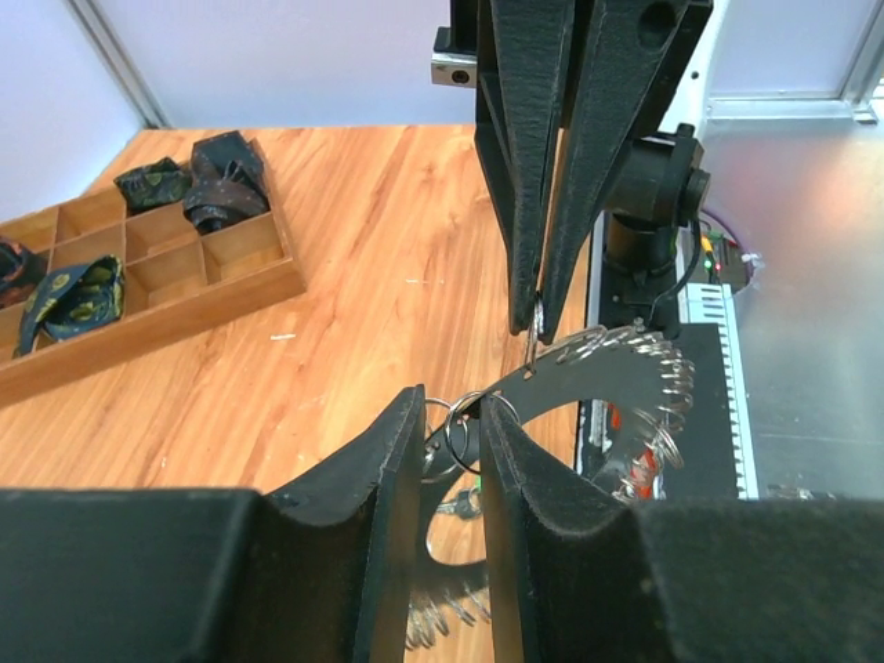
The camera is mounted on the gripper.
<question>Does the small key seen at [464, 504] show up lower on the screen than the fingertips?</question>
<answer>Yep</answer>
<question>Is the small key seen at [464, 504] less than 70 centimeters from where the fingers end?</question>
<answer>Yep</answer>
